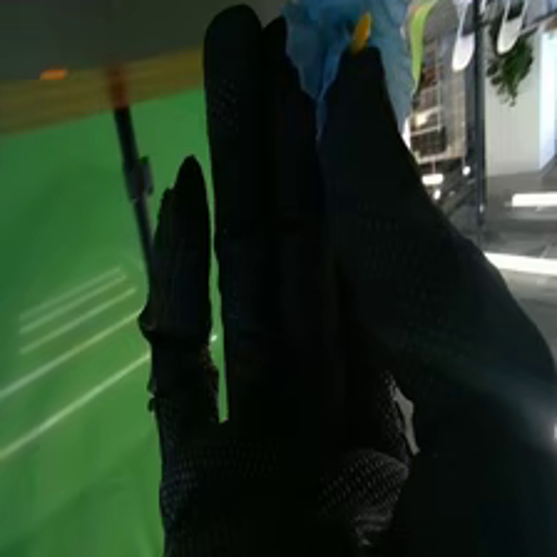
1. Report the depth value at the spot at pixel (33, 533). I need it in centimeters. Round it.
Looks like 100 cm.
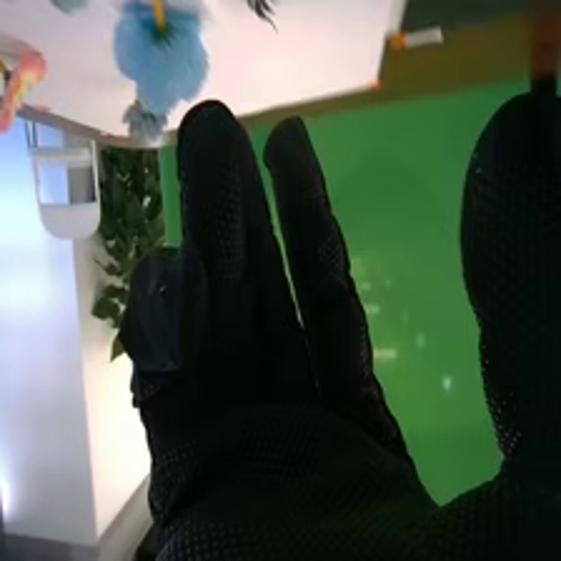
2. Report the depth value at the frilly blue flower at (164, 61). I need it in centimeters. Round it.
Looks like 15 cm.
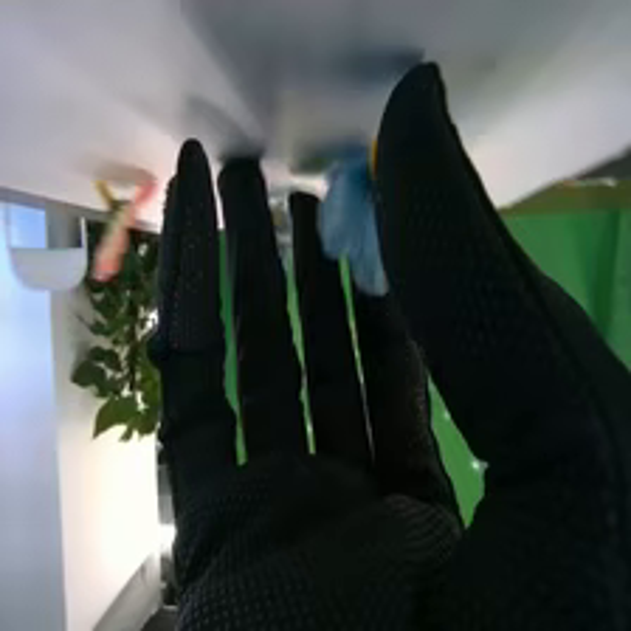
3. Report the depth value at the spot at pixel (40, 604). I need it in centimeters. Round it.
Looks like 237 cm.
